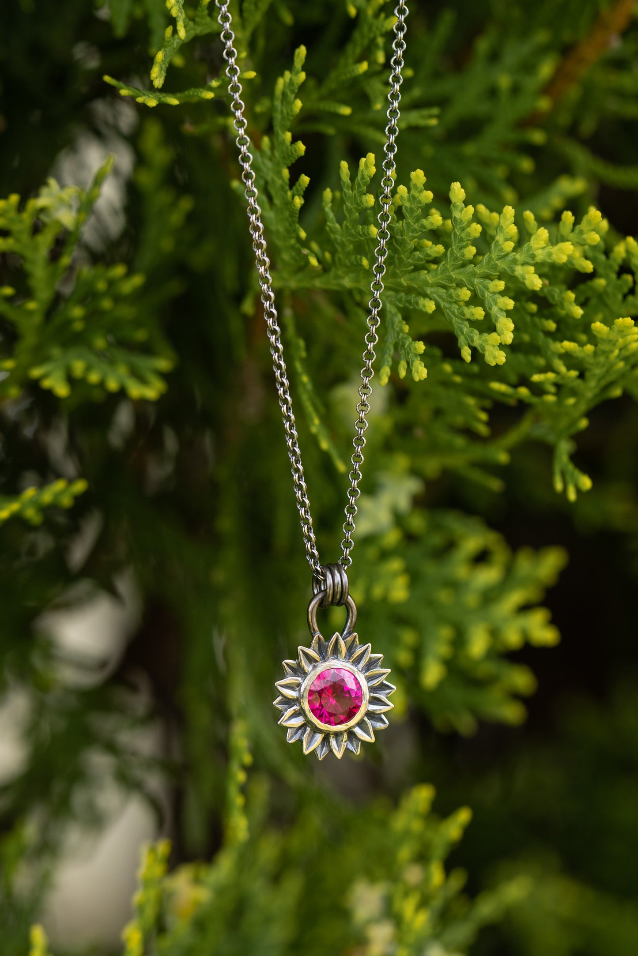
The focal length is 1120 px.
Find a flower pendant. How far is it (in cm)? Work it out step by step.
Pixel: (334, 690)
Edge pixels: (322, 759), (347, 596)
Apparent size = √((347 − 322)² + (759 − 596)²) = 165 px
Actual size ≈ 2.1 cm
Depth = focal length × actual size ÷ apparent size = 1120 × 2.1 ÷ 165 = 14.3 cm
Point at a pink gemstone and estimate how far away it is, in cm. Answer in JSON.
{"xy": [335, 696], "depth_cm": 14.1}
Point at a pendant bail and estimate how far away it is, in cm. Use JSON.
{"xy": [332, 597], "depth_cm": 14.6}
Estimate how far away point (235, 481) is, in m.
0.195
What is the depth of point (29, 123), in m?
0.184
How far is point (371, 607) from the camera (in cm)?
18.6
